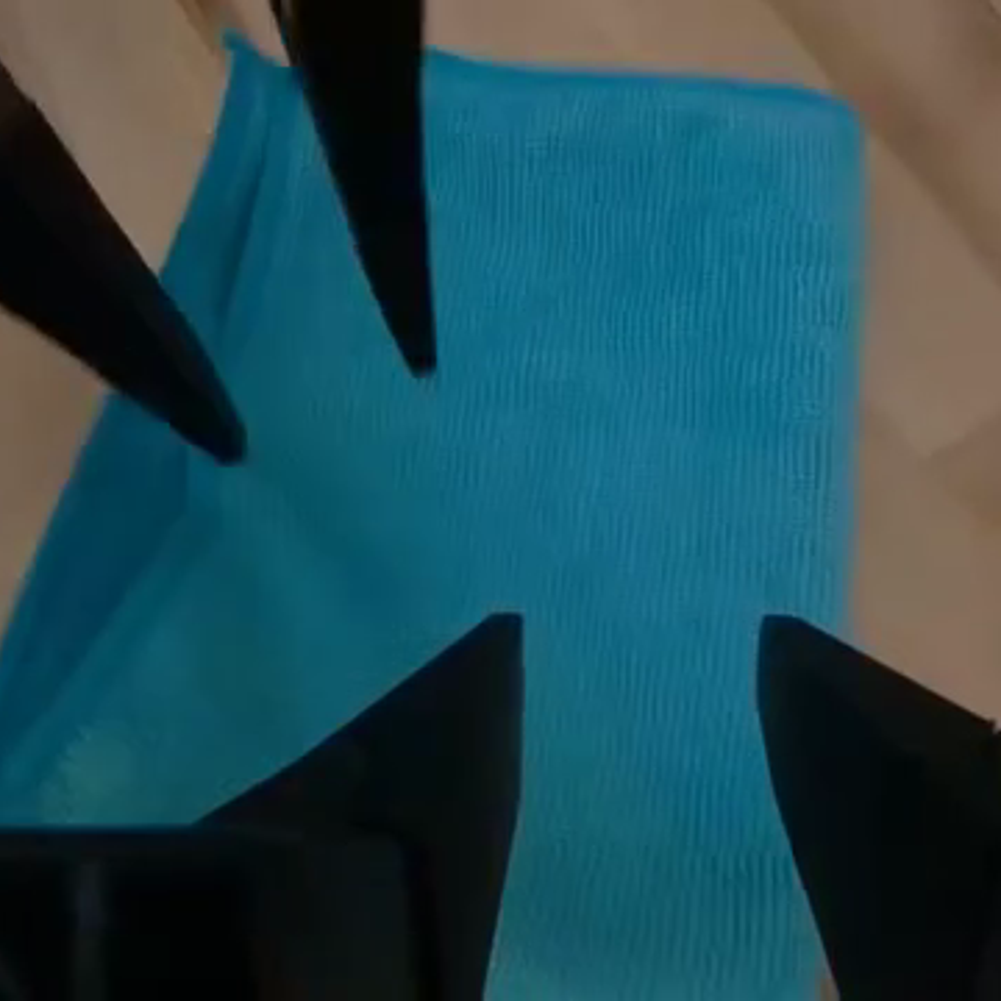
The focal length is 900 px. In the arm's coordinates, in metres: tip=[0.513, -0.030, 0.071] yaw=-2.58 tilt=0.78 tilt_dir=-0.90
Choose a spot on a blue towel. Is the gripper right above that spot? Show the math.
Blue towel: at (590, 485)
Going straight down, the gripper lands at: (673, 757)
Gap right in the picture ≈ -0.015 m
Gap up in the picture ≈ 0.057 m
Picture right, in the arm's axes = (cos(yaw), sin(yaw)) = (cos(-2.58), sin(-2.58)) = (-0.846, -0.533)
Picture up, in the arm's axes = (-sin(yaw), cos(yaw)) = (0.533, -0.846)
Move = gap right × picture right + gap up × picture up = -0.015 × (-0.846, -0.533) + 0.057 × (0.533, -0.846) = (0.043, -0.040) m
Goal = tip + move = (0.513, -0.030) + (0.043, -0.040) = (0.556, -0.070) m
Distance to move = √(0.043² + (-0.040)²) = 0.059 m
Lined up (within 0.02 m)? 0.059 ≥ 0.02, so no
